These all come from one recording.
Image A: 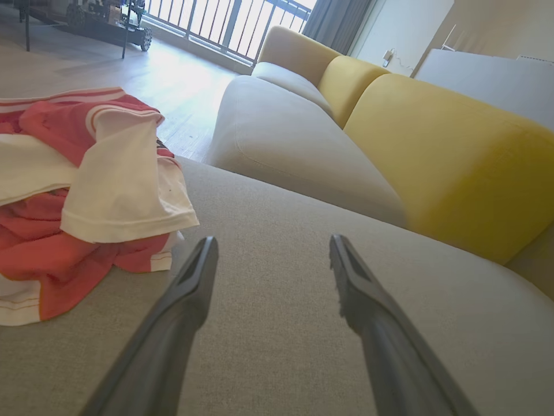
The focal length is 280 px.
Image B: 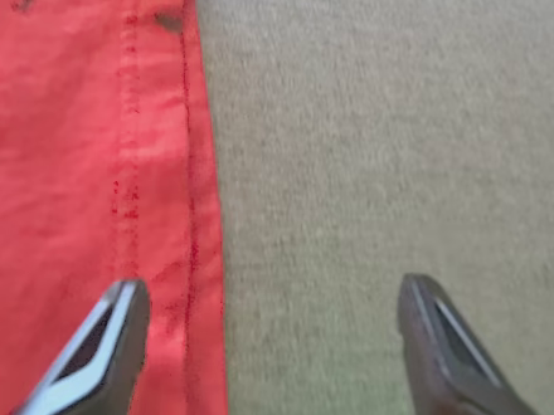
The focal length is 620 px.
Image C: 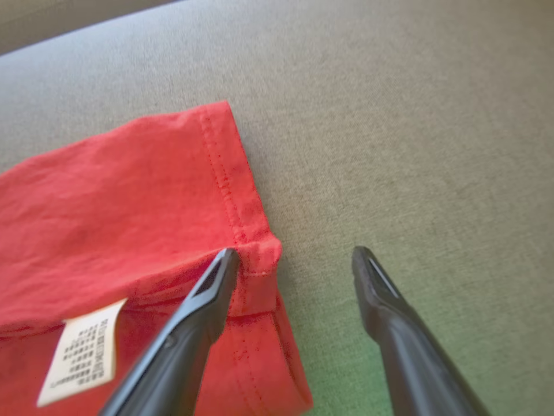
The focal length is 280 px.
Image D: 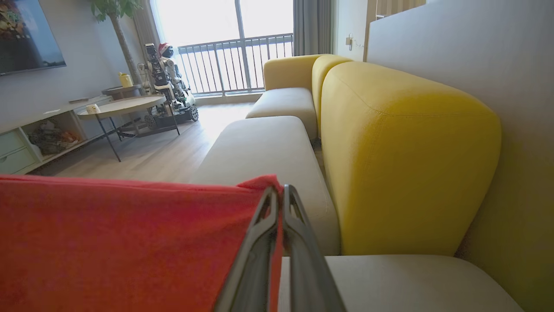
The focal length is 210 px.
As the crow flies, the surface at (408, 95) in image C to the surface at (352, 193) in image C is eighty millimetres.
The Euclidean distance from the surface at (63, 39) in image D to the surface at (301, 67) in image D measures two thousand seven hundred millimetres.
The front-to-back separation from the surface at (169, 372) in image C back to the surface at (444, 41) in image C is one hundred forty millimetres.
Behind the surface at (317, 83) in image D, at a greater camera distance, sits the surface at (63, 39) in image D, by five hundred forty-five millimetres.
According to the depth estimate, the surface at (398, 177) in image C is one hundred forty-nine millimetres from the camera.
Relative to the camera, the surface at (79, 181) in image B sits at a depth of one hundred thirty-seven millimetres.
